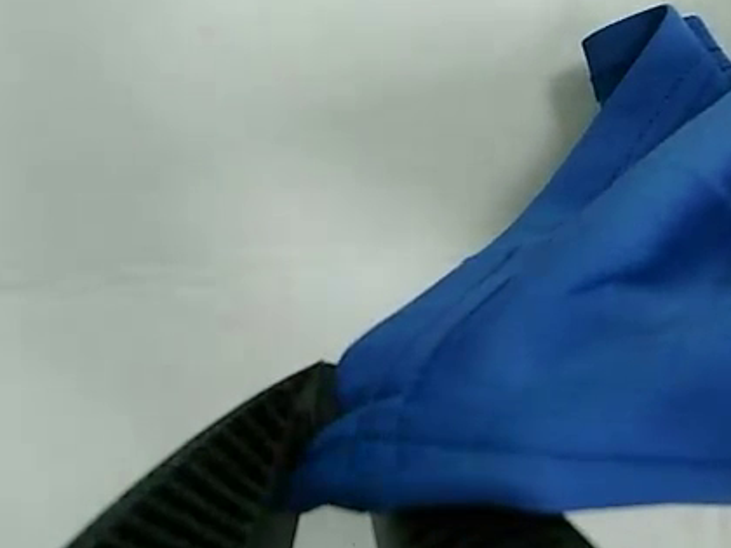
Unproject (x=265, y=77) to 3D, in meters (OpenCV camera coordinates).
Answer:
(-0.036, -0.072, 0.288)

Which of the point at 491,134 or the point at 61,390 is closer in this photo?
the point at 491,134

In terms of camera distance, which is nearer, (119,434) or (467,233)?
(467,233)

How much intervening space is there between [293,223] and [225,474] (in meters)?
0.186

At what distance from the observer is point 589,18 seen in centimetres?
24.9

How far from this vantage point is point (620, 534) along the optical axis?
257mm

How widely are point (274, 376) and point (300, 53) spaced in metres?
0.119

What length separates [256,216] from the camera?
29.3cm

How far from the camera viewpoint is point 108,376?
32.1 centimetres

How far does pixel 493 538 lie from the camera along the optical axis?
9.5 cm

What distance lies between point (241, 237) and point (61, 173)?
84 mm

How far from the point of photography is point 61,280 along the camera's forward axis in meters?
0.325

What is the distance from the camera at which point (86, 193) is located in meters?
0.318

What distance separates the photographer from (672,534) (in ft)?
0.821

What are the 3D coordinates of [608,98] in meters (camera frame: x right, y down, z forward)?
(0.069, -0.050, 0.222)

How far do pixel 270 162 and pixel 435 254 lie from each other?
71mm

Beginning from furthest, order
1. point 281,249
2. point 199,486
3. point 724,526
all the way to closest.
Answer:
point 281,249 > point 724,526 > point 199,486

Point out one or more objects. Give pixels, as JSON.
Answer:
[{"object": "blue shirt", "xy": [663, 348]}]
